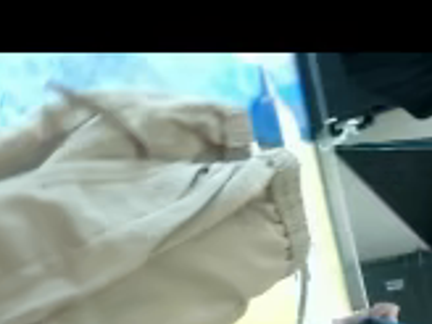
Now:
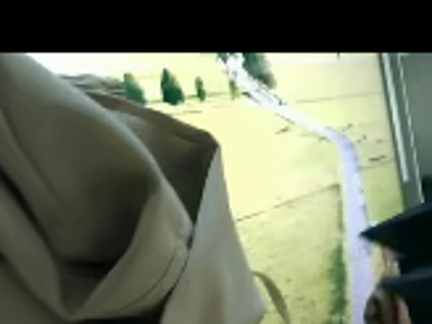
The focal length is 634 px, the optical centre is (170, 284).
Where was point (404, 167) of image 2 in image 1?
[346, 256]
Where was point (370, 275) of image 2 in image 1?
out of view
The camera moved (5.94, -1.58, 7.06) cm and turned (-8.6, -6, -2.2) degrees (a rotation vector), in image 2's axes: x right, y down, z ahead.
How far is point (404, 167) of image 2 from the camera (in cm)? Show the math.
Same point in image 1: (346, 256)
Lens distortion: small
Corrected for the turn = (346, 256) rotated by (8.6, 6, 2.2) degrees = (427, 165)
Parallax in x = 427 − 404 = 23 px
Pixels from centre = 427 − 170 = 257 px
Depth = (focal length × move right − pixels from centre × move ahead) ÷ parallax = (634 × 5.94 − 257 × 7.06) ÷ 23 = (3765.96 − 1814.42) ÷ 23 = 1951.54 ÷ 23 = 84.8 cm
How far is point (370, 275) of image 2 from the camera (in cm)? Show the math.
Same point in image 1: out of view, so can't triangulate
Depth ≈ 74.5 cm
